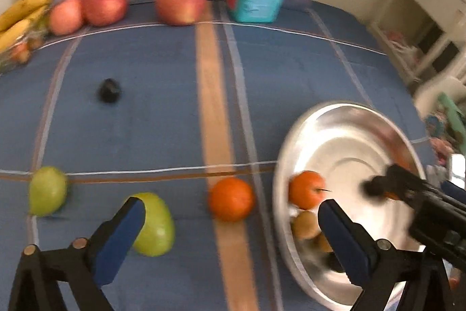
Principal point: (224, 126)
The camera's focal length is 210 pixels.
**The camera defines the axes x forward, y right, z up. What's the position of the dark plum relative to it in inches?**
(7.6, -5.0, 1.9)

